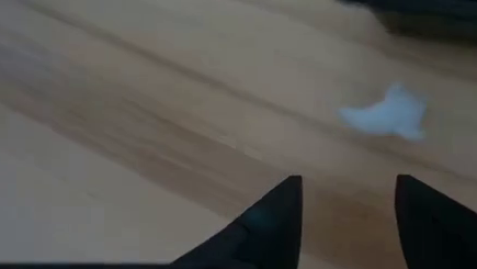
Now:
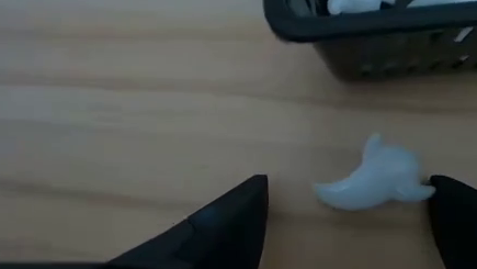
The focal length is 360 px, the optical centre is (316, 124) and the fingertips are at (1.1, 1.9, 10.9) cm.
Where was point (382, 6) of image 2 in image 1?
out of view
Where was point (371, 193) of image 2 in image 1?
[379, 126]
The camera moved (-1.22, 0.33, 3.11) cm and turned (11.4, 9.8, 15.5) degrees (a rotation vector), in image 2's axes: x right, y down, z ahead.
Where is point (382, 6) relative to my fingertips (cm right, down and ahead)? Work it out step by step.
In image 1: out of view, so can't triangulate
Depth by eye ≈ 12.5 cm
Right of the camera = (x − centre x) × depth ÷ focal length = (382 − 316) × 12.5 ÷ 360 = 2.3 cm
Down from the camera = (y − centre y) × depth ÷ focal length = (6 − 124) × 12.5 ÷ 360 = -4.1 cm
Offset = (right, down, depth) − fingertips = (2.3, -4.1, 12.5) − (1.1, 1.9, 10.9) = (1.2, -6.0, 1.6) cm
Between the fingers? no
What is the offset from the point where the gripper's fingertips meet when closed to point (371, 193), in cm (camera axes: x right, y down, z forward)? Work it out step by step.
In image 1: (379, 126)
Lens distortion: small
Corrected for the turn = (379, 126) rotated by (-11.4, -9.8, -15.5) degrees = (326, 189)
Shift in x = 326 − 371 = -45 px
Pixels from centre = 326 − 316 = 10 px
Depth = (focal length × move right − pixels from centre × move ahead) ÷ shift = (360 × (-1.22) − 10 × 3.11) ÷ (-45) = (-439.2 − 31.1) ÷ (-45) = -470.3 ÷ (-45) = 10.5 cm
Right of the camera = (x − centre x) × depth ÷ focal length = (371 − 316) × 10.5 ÷ 360 = 1.6 cm
Down from the camera = (y − centre y) × depth ÷ focal length = (193 − 124) × 10.5 ÷ 360 = 2.0 cm
Offset = (right, down, depth) − fingertips = (1.6, 2.0, 10.5) − (1.1, 1.9, 10.9) = (0.5, 0.1, -0.4) cm
Between the fingers? yes
